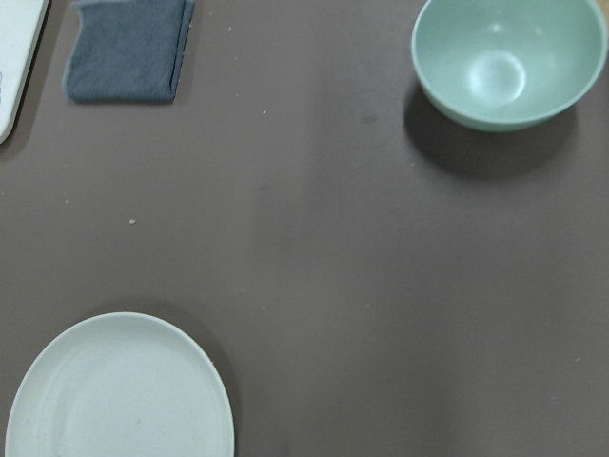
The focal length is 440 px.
Is the gap between the camera and the spot at (252, 278) smaller than 30 centimeters?
=> No
Which of the spot at (579, 427) and the spot at (212, 236) is at the greater distance from the camera?
=> The spot at (212, 236)
Camera-to-spot at (24, 407) range?
=> 36.5 centimeters
Does the camera see the spot at (307, 229) at a greater distance than the spot at (111, 89)?
=> No
Can you tell how far the spot at (348, 353) is from the camera?
=> 34.7 centimeters
